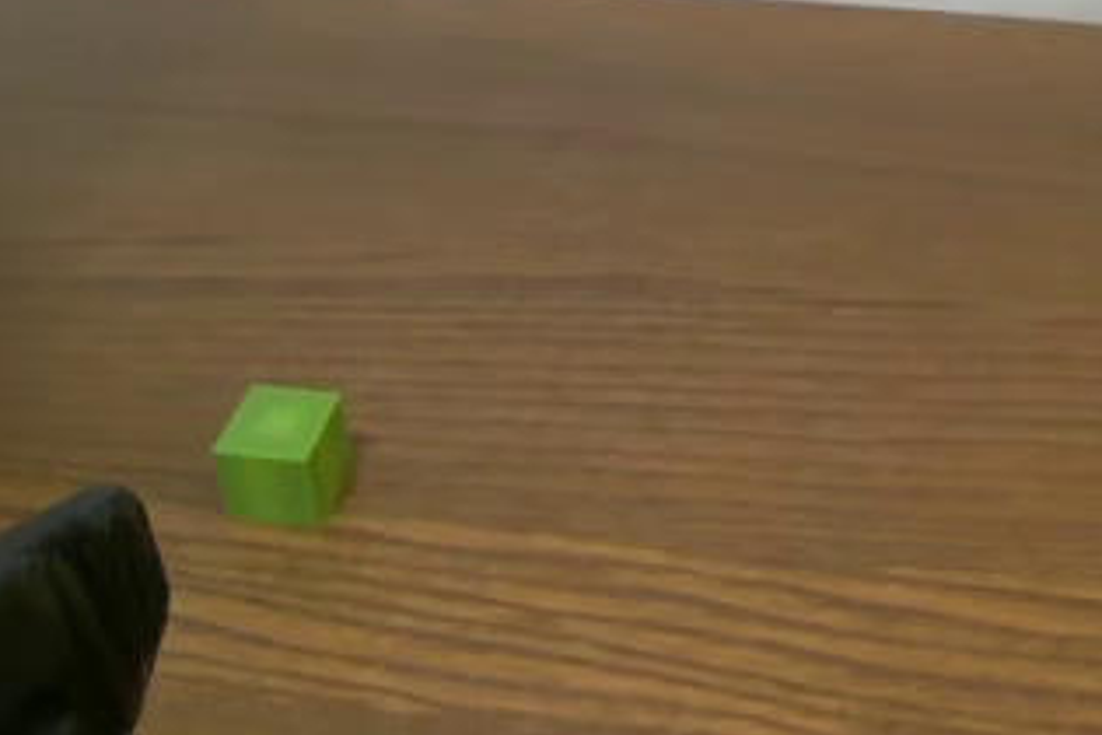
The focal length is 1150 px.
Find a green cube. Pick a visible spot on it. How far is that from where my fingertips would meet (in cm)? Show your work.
Where the fingertips would meet: at (718, 557), depth: about 9.9 cm
Green cube: at (285, 453), depth: about 30.1 cm
Ahead = object depth - fingertip depth = 30.1 - 9.9 = 20.2 cm
Right of the fingertips: about -11.3 cm
Down from the fingertips: about 3.5 cm
Total distance = sqrt(ahead^2 + right^2 + down^2) = sqrt(20.2^2 + (-11.3)^2 + 3.5^2) = 23.4 cm
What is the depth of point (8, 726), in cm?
8.1
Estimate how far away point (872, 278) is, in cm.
42.3
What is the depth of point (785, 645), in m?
0.290
